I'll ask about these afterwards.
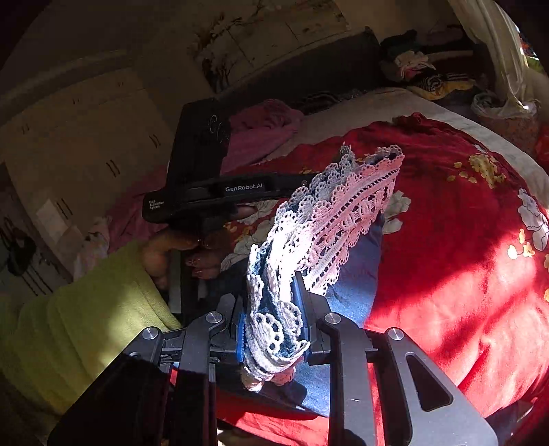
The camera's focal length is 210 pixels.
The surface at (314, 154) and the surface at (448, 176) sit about 446 mm from each other.
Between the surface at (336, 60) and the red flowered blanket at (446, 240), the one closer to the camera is the red flowered blanket at (446, 240).
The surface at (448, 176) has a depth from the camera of 245 mm.
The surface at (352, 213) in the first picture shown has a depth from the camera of 134 mm.
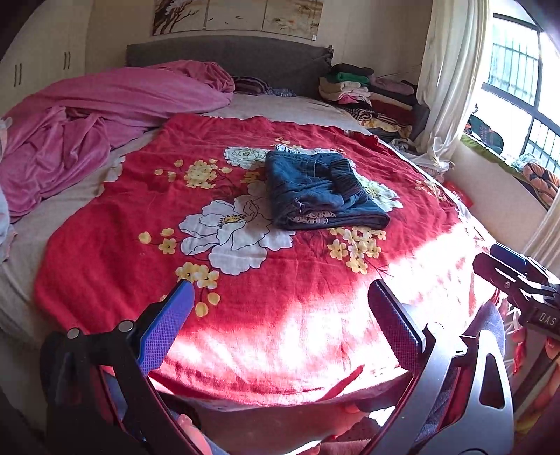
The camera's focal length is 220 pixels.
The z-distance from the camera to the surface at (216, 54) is 1558 mm.
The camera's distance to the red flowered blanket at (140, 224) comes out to 245 mm.
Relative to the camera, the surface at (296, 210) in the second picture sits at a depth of 266 mm.
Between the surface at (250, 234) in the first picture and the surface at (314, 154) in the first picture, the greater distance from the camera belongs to the surface at (314, 154) in the first picture.
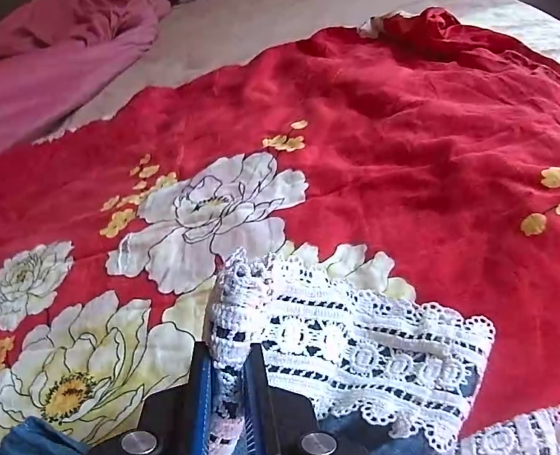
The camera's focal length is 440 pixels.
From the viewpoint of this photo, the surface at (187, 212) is 358 mm away.
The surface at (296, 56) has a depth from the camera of 551 mm.
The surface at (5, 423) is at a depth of 250 mm.
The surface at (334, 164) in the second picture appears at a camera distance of 344 mm.
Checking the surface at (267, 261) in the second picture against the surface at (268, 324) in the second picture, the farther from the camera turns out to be the surface at (267, 261) in the second picture.
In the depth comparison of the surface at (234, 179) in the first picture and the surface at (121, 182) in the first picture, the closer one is the surface at (234, 179) in the first picture.
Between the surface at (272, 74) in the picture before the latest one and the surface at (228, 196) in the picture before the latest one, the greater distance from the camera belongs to the surface at (272, 74) in the picture before the latest one.
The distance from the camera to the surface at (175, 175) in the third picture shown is 433 mm.
